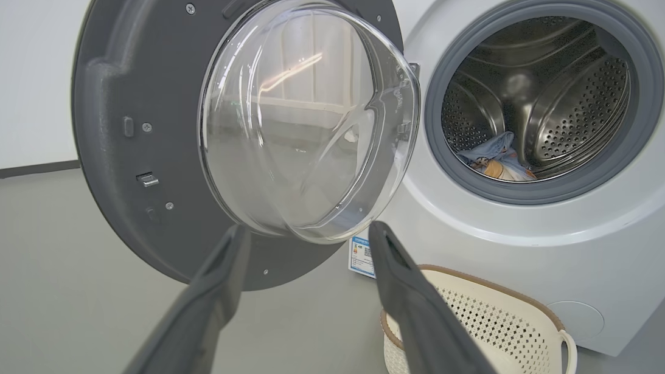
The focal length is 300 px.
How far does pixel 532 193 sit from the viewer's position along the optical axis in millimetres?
517

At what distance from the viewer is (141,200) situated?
0.225 m

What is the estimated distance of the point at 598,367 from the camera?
0.554m

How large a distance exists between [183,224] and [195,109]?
0.340 feet

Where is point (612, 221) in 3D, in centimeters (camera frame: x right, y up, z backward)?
(44.1, -5.4, -47.5)

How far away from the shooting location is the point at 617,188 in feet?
1.504

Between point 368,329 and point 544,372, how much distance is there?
0.305 m

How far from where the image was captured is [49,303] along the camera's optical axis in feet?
2.125

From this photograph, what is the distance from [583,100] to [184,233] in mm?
811

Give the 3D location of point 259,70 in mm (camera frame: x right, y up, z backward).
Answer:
(-64, 101, -253)

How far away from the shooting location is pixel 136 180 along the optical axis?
8.60 inches

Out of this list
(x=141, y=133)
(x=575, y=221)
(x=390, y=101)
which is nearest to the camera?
(x=141, y=133)

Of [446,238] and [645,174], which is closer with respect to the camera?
[645,174]

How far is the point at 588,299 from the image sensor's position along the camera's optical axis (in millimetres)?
533

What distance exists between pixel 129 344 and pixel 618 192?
2.996ft

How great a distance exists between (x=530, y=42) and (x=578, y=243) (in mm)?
415

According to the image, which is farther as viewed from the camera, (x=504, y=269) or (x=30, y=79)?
(x=30, y=79)

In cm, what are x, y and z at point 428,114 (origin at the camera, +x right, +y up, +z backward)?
(16.4, 12.5, -51.9)

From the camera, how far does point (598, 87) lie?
2.049 feet

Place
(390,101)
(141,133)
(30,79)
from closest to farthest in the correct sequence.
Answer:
(141,133), (390,101), (30,79)

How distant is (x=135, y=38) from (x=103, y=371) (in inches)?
25.31

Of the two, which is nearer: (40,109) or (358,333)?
(358,333)

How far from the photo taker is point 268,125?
10.59 inches
